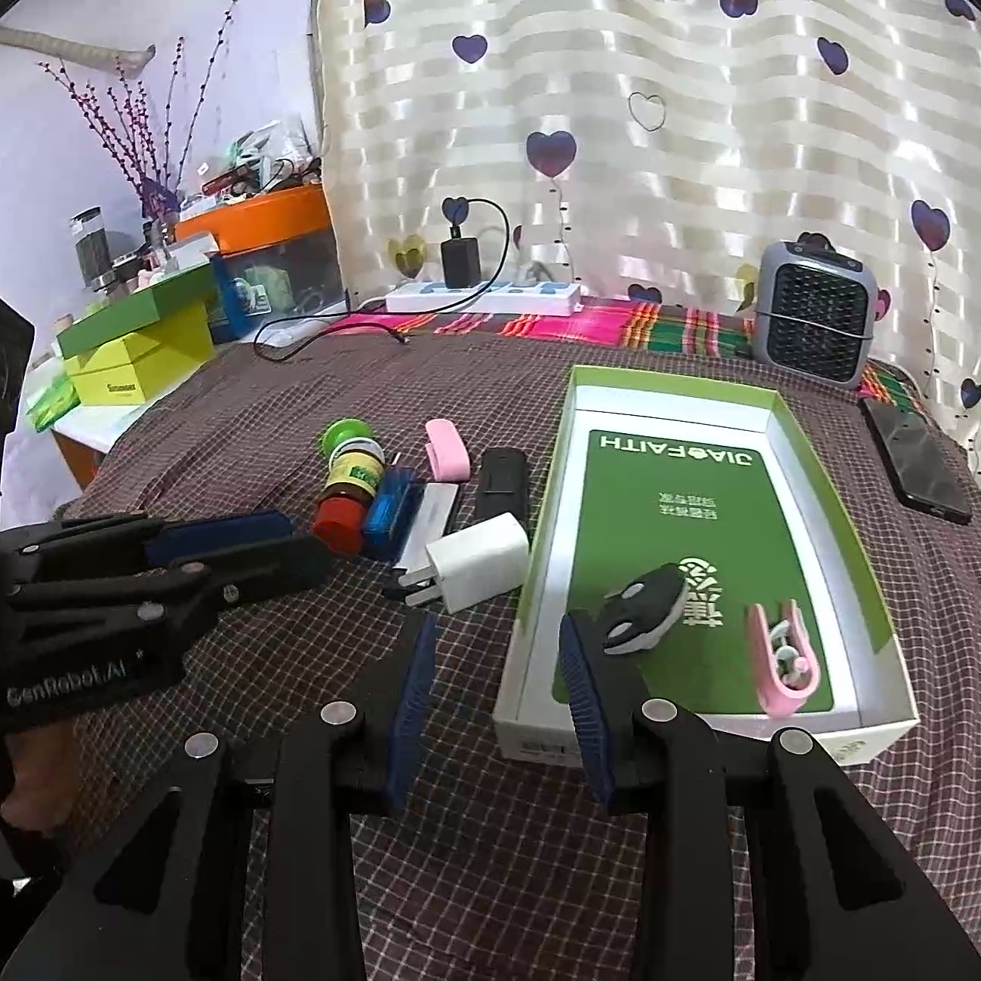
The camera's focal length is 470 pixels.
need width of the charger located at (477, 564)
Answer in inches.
~1.2 in
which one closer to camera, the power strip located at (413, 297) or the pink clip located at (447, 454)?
The pink clip
